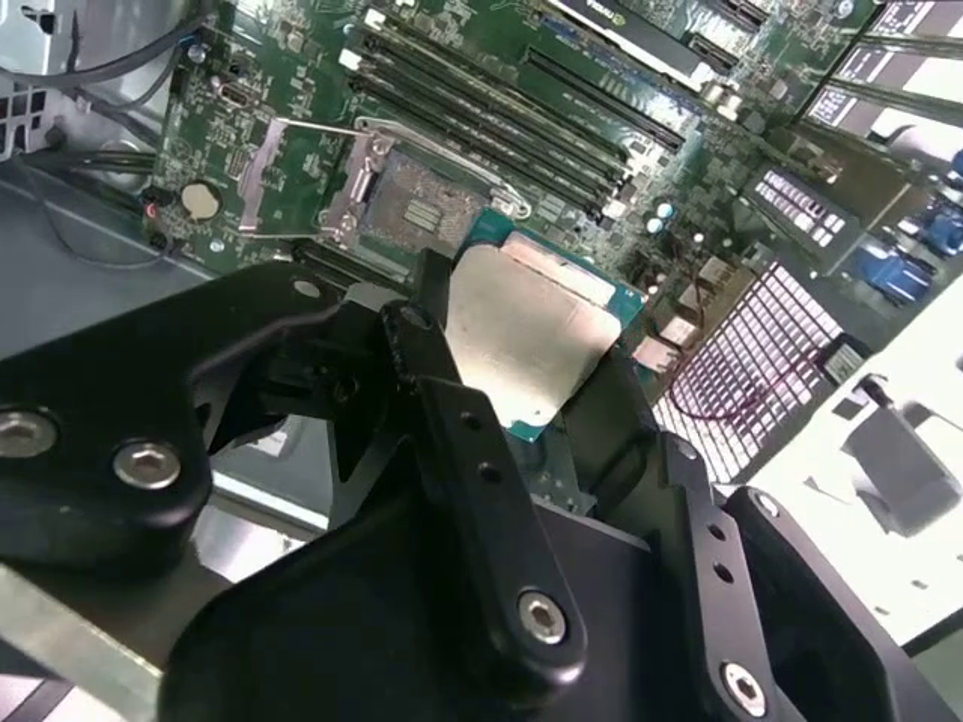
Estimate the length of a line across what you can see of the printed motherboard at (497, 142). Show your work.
Physical span: about 31.5 cm
Edge pixels: (163, 142), (766, 142)
Span in the image = 766 - 163 = 603 px
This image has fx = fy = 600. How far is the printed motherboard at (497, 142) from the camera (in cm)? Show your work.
Depth = focal length * physical span / span in the image = 600 * 31.5 / 603 = 31.3 cm
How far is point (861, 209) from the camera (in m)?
0.22
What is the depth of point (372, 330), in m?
0.12
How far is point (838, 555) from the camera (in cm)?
47.4
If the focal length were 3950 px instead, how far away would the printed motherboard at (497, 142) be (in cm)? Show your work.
Depth = focal length * physical span / span in the image = 3950 * 31.5 / 603 = 206.3 cm
